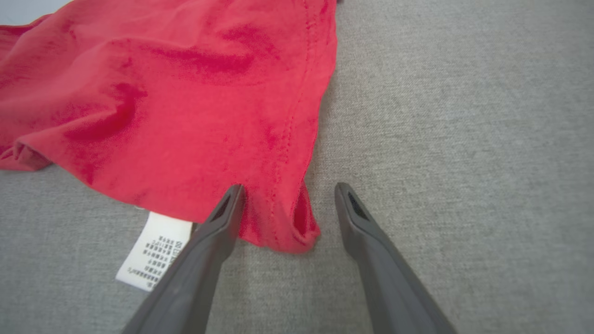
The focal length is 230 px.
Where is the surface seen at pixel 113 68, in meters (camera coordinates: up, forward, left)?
(0.058, 0.131, 0.108)

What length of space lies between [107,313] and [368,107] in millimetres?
145

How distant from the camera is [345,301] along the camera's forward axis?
0.255 feet

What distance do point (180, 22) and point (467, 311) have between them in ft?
0.680

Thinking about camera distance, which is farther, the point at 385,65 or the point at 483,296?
the point at 385,65

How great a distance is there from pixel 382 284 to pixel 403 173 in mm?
48

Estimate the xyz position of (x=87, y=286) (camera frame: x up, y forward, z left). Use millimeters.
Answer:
(-52, 93, 90)

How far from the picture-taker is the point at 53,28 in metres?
0.186

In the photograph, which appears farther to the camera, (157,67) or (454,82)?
(157,67)

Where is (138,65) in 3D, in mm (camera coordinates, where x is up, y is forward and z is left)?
(61, 135, 96)

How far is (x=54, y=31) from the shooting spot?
0.186 metres

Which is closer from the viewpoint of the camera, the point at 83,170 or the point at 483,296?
the point at 483,296

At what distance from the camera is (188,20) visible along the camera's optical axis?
0.140m

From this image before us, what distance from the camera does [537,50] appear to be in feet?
0.387

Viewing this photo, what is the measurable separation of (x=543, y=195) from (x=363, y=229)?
0.073m

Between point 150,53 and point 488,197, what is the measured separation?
7.42 inches

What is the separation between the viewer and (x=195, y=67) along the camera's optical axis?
0.431 ft

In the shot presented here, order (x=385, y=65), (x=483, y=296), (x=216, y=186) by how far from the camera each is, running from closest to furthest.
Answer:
(x=483, y=296), (x=216, y=186), (x=385, y=65)

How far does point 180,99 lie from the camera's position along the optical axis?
12.9 cm

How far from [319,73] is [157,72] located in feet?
0.321

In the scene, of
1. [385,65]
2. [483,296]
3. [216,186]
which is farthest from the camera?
[385,65]

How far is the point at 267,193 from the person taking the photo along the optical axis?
0.097 m

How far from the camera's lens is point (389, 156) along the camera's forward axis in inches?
3.87
